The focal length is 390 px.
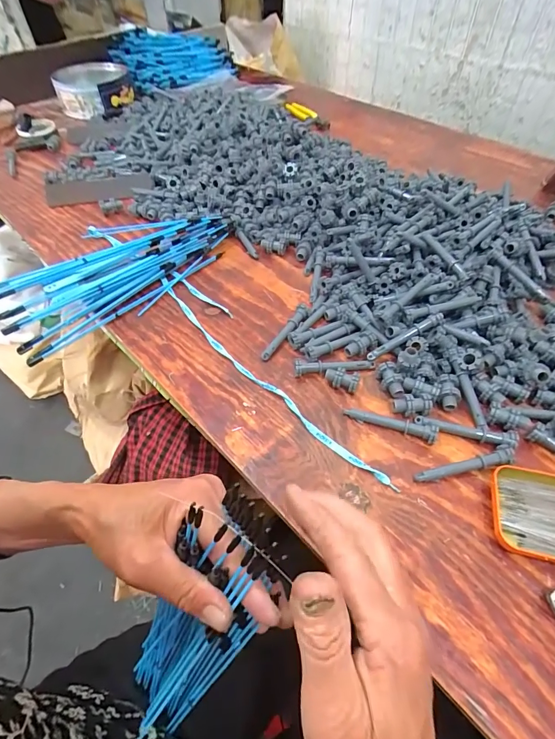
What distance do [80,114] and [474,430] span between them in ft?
4.15

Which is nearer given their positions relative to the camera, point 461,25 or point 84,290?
point 84,290

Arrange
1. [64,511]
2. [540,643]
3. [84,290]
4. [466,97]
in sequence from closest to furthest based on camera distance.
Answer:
1. [64,511]
2. [540,643]
3. [84,290]
4. [466,97]

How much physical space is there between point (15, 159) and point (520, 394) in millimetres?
1098

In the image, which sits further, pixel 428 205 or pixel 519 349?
pixel 428 205

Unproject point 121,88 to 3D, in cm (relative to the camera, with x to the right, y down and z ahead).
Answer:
(-43.7, -79.1, 108.2)

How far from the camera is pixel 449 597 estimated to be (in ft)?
1.02

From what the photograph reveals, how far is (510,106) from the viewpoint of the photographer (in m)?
1.72

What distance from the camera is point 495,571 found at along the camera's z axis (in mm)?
322

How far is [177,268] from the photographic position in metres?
0.59

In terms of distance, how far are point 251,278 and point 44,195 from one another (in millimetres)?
498

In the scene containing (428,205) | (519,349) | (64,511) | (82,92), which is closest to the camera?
(64,511)

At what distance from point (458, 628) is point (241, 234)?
57.3cm

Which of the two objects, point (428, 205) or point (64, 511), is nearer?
point (64, 511)

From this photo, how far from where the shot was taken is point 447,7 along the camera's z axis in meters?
1.75

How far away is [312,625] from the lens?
16.6cm

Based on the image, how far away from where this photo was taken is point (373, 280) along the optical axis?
0.52 m

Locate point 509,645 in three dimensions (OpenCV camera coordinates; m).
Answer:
(0.175, 0.209, 0.292)

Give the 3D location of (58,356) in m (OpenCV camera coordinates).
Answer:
(-0.717, -0.043, 1.260)

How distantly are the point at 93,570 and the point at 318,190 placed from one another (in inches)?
42.52

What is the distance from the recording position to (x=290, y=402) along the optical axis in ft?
1.40

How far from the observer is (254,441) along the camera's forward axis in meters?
0.40

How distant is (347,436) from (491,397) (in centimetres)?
16.2
